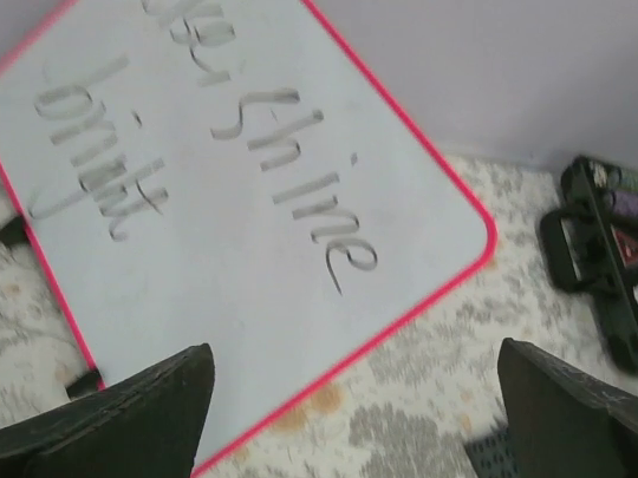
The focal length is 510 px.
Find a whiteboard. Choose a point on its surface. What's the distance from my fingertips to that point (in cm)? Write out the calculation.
Where the fingertips would meet: at (355, 353), depth: about 14.9 cm
Whiteboard: at (248, 201), depth: about 36.5 cm
Ahead = object depth - fingertip depth = 36.5 - 14.9 = 21.6 cm
Right of the fingertips: about -8.0 cm
Down from the fingertips: about -8.2 cm
Distance = sqrt(ahead^2 + right^2 + down^2) = sqrt(21.6^2 + (-8.0)^2 + (-8.2)^2) = 24.4 cm
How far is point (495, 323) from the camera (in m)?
0.579
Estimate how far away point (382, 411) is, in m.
0.475
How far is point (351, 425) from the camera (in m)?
0.457
